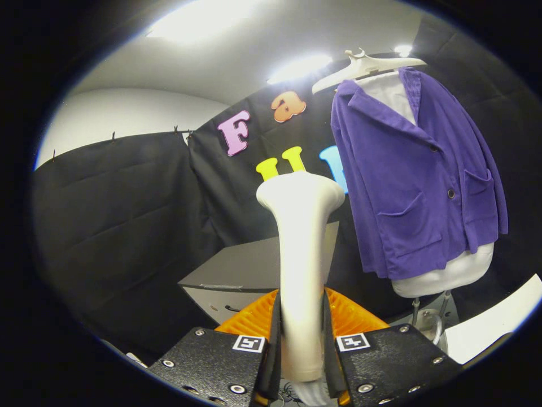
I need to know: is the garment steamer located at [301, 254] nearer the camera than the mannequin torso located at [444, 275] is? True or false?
True
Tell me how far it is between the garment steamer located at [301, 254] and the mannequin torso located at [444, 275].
roughly 47.4 centimetres
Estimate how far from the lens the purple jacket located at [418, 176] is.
31.0 centimetres.
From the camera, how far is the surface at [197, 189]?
I'd estimate 128.4 centimetres.
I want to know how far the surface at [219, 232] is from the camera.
I'd estimate 128.9 centimetres.
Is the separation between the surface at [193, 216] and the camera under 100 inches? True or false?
True
